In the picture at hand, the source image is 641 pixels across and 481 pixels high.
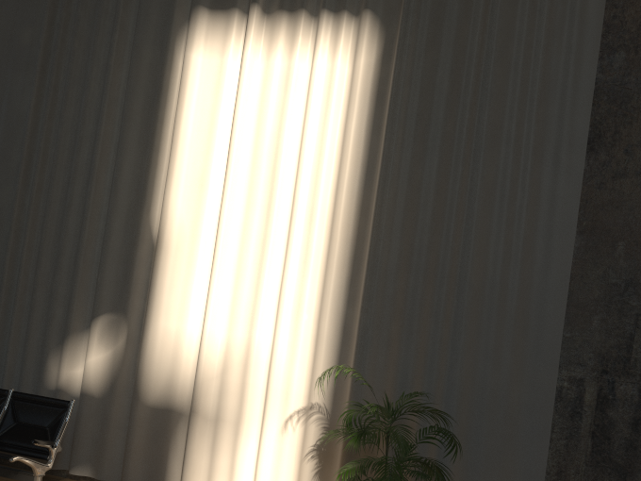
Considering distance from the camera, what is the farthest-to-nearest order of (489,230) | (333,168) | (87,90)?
(87,90), (333,168), (489,230)

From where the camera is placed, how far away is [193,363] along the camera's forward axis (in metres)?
7.27

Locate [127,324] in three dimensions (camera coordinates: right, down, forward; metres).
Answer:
(-1.74, 0.76, 7.45)

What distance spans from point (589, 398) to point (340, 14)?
3.83 metres

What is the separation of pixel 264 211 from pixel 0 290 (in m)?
2.71

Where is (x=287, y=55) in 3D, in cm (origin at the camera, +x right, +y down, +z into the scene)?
(-29, -161, 747)

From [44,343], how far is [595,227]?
4982 millimetres

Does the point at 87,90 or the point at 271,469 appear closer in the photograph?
the point at 271,469

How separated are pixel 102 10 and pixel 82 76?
64 centimetres

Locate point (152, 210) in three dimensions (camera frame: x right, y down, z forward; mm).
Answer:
(-1535, -265, 7628)

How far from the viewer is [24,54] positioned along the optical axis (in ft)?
27.1

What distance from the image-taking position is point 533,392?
6.38 metres

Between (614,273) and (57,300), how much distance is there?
16.1 ft

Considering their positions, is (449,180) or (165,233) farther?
(165,233)

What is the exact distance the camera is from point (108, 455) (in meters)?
7.31

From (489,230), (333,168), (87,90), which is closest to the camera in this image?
(489,230)

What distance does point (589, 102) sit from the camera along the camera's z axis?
6651 mm

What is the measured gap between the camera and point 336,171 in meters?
7.17

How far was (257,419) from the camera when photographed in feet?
23.1

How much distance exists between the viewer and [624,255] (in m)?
6.51

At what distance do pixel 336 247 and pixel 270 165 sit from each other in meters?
0.99

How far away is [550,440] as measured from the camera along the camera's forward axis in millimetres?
6425

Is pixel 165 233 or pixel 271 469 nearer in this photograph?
pixel 271 469
